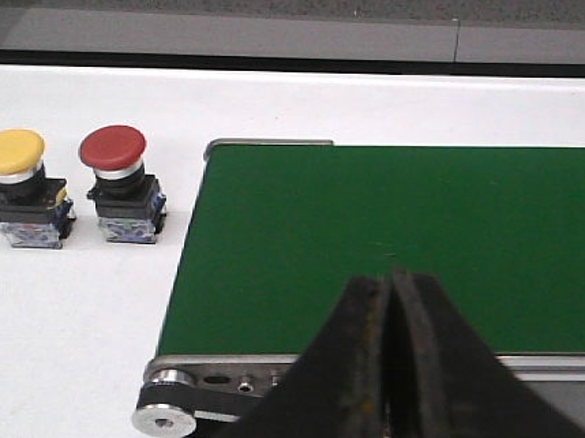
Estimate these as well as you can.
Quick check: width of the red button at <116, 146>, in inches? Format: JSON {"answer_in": 1.5}
